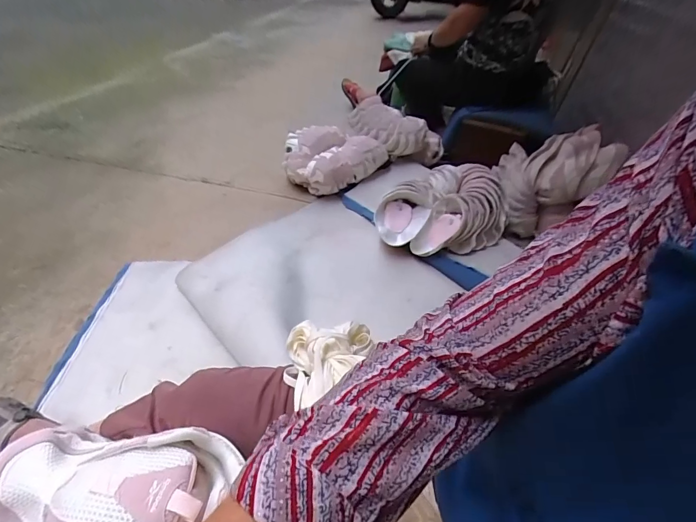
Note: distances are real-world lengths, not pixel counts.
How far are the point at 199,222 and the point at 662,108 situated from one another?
62.70 inches

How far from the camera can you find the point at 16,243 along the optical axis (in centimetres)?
105.0

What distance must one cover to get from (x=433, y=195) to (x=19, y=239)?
48.57 inches

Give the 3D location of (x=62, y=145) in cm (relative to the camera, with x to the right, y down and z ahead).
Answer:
(-119.0, -48.0, 157.5)

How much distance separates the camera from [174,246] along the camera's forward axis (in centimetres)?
120.5

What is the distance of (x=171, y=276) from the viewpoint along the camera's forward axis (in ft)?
3.358

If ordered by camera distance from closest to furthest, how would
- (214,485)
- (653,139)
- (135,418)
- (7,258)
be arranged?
(653,139), (214,485), (135,418), (7,258)

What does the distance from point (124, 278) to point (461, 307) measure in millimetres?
1032

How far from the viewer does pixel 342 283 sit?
1.055 m

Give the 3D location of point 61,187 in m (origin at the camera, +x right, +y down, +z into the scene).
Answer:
(-0.972, -0.248, 1.282)

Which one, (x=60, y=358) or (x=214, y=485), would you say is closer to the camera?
(x=214, y=485)

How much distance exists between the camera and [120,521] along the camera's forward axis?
288 mm

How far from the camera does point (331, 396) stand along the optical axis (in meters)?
0.207

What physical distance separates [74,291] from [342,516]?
104.8 centimetres

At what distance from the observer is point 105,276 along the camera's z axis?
1018mm

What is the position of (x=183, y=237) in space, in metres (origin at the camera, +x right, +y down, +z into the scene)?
(-0.539, -0.076, 1.242)

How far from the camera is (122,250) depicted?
3.755 ft

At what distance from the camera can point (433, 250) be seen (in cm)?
114.8

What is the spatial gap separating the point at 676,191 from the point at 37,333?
1123mm

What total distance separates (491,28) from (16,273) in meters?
1.615

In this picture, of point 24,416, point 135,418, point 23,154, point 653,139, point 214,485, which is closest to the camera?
point 653,139

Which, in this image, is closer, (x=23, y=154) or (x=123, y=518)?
(x=123, y=518)

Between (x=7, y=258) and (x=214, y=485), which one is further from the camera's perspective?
(x=7, y=258)
